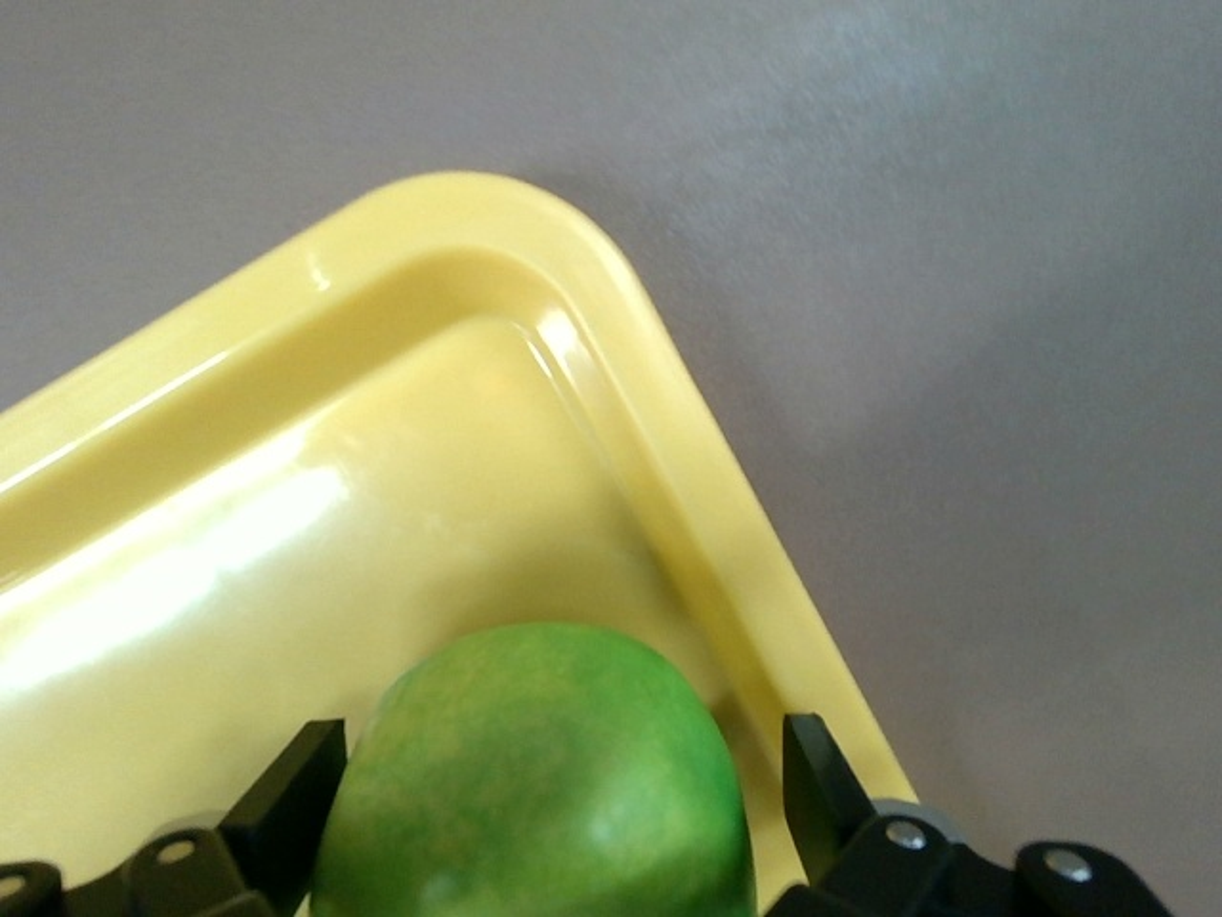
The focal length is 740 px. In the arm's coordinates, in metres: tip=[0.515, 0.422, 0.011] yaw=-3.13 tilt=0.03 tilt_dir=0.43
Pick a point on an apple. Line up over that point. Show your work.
Apple: pixel (537, 782)
Going straight down, the gripper lands at: (572, 701)
Error right in the image: about 0.000 m
Error up in the image: about 0.019 m, ignoring height (the point only appears below the landing spot because of the viewpoint)
Image right, in the arm's axes = (cos(yaw), sin(yaw)) = (cos(-3.13), sin(-3.13)) = (-1.000, -0.012)
Image up, in the arm's axes = (-sin(yaw), cos(yaw)) = (0.012, -1.000)
Move = error right * image right + error up * image up = 0.000 * (-1.000, -0.012) + 0.019 * (0.012, -1.000) = (0.000, -0.019) m
Target = tip + move = (0.515, 0.422) + (0.000, -0.019) = (0.515, 0.403) m
Distance to move = sqrt(0.000^2 + (-0.019)^2) = 0.019 m
Already lined up (within 0.02 m)? 0.019 < 0.02, so yes
